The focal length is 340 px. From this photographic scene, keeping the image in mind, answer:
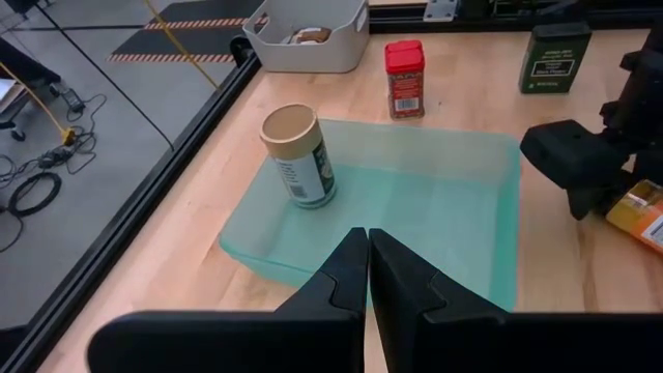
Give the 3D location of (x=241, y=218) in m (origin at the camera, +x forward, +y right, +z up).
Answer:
(0.342, -0.094, -0.029)

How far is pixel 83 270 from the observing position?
382mm

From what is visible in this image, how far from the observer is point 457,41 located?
557 mm

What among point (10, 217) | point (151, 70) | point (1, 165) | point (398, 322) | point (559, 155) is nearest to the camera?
point (398, 322)

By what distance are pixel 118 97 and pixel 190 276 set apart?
250.6 centimetres

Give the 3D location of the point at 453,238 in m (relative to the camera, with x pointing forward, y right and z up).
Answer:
(0.342, 0.122, -0.050)

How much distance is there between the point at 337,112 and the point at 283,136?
0.645 feet

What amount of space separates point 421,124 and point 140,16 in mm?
3770

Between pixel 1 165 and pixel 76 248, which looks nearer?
pixel 76 248

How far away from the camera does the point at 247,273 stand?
1.188 feet

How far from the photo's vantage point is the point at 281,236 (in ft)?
1.257

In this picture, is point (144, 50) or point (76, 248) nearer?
point (76, 248)

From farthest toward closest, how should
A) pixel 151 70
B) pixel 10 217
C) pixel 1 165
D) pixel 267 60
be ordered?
pixel 151 70 > pixel 1 165 > pixel 10 217 > pixel 267 60

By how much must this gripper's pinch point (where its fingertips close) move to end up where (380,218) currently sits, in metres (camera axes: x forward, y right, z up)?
(0.264, 0.042, -0.013)

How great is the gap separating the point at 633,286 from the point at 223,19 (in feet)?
10.472

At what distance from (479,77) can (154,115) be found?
7.003 feet

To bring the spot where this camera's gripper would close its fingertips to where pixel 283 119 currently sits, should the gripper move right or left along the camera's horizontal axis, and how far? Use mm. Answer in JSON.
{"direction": "left", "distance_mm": 61}

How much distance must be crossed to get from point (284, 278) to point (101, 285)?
231 mm

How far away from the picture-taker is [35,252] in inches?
62.43

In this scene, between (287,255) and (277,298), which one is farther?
(287,255)

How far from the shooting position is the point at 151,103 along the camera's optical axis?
2.222 m

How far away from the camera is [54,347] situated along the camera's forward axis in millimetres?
348

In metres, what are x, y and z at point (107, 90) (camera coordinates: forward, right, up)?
(2.452, -1.675, 0.731)

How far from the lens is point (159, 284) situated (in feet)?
1.223

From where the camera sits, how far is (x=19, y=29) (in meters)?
3.379

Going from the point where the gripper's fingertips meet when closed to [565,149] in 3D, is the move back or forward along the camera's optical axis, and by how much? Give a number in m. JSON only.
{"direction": "forward", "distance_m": 0.142}

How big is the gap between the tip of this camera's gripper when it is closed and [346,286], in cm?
4.2
